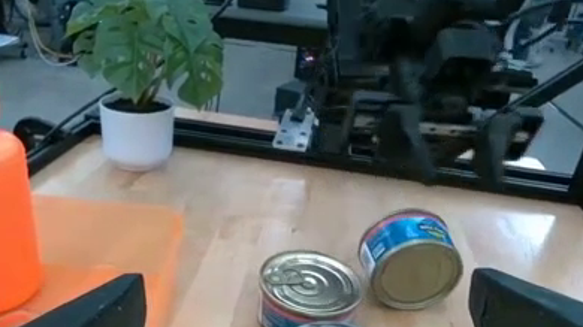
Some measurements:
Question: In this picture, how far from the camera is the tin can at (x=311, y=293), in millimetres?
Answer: 380 millimetres

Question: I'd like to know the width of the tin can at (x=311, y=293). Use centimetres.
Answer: 8.2 centimetres

